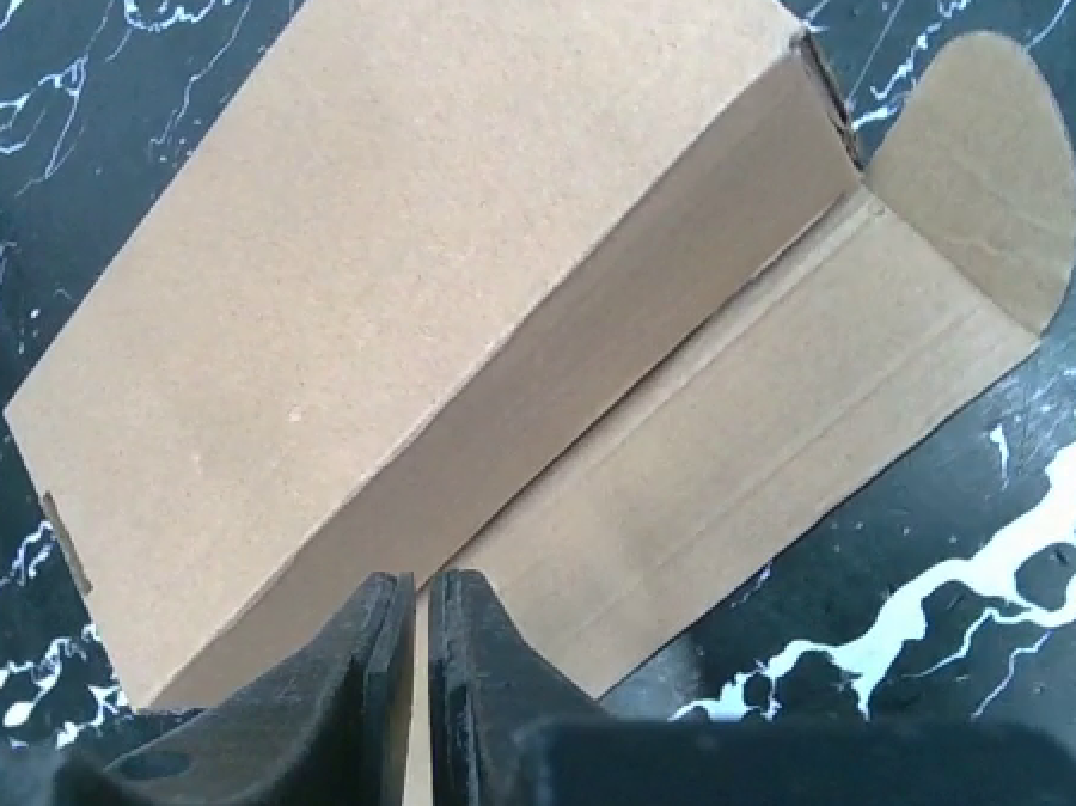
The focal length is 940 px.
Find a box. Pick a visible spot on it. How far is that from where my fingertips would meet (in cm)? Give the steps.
Where the fingertips would meet: pixel (416, 590), depth ≈ 14.9 cm
Box: pixel (532, 130), depth ≈ 16.1 cm
Forward = object depth - fingertip depth = 16.1 - 14.9 = 1.2 cm
Right of the fingertips ≈ 1.9 cm
Down from the fingertips ≈ -7.8 cm
Straight-line distance = √(forward² + right² + down²) = √(1.2² + 1.9² + (-7.8)²) = 8.1 cm
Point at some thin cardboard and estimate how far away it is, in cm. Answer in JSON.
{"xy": [926, 285], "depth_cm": 18.1}
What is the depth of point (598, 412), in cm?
19.8
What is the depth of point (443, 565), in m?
0.227
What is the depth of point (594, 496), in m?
0.212
